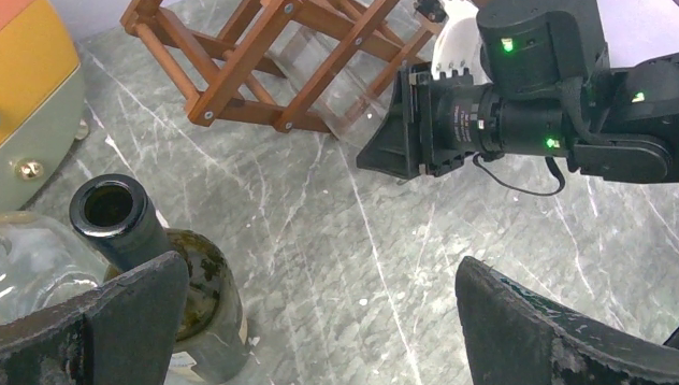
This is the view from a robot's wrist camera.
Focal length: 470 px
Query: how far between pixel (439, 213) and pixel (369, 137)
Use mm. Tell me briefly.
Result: As the crow flies, pixel (439, 213) to pixel (369, 137) is 118 millimeters.
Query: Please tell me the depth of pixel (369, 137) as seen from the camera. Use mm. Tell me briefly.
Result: From where the picture was taken, pixel (369, 137) is about 514 millimeters away.
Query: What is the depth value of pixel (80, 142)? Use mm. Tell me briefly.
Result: Pixel (80, 142) sits 524 millimeters from the camera.
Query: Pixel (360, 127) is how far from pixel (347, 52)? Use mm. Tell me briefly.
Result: Pixel (347, 52) and pixel (360, 127) sit about 97 millimeters from each other.
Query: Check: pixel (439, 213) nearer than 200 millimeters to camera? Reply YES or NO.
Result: NO
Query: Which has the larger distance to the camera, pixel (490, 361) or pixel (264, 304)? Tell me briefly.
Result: Between pixel (490, 361) and pixel (264, 304), the more distant from the lens is pixel (264, 304).
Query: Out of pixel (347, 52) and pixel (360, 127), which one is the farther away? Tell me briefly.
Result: Seen from the camera, of pixel (347, 52) and pixel (360, 127) the further one is pixel (360, 127).
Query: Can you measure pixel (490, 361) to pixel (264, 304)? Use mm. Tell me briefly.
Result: Straight-line distance, pixel (490, 361) to pixel (264, 304): 367 millimeters.
